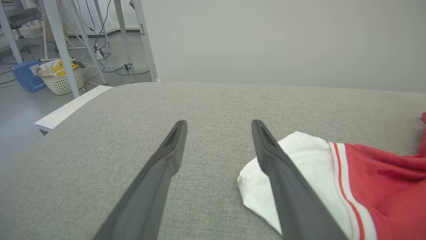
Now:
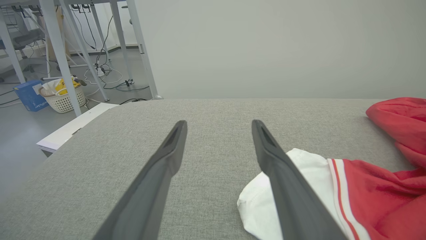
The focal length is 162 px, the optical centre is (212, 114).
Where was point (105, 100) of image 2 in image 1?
[103, 84]
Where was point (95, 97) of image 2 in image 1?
[93, 80]
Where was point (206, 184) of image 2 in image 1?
[206, 162]
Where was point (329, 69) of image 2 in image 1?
[334, 58]
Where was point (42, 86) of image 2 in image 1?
[40, 66]
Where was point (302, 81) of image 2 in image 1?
[305, 70]
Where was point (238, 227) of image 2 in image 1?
[237, 203]
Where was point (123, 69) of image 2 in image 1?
[122, 53]
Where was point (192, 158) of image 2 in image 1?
[192, 138]
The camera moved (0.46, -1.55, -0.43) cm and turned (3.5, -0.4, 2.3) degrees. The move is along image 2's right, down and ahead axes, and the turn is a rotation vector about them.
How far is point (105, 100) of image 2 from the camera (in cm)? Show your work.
In image 1: (103, 84)
Lens distortion: small
With the camera's turn undone = (103, 84) rotated by (-3.5, 0.4, -2.3) degrees = (105, 99)
Parallax in y = 99 − 100 = -1 px, too small to triangulate
Estimated depth ≈ 124.1 cm
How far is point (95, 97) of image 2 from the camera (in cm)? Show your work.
In image 1: (93, 80)
Lens distortion: small
With the camera's turn undone = (93, 80) rotated by (-3.5, 0.4, -2.3) degrees = (95, 95)
Parallax in y = 95 − 97 = -2 px, too small to triangulate
Estimated depth ≈ 129.1 cm
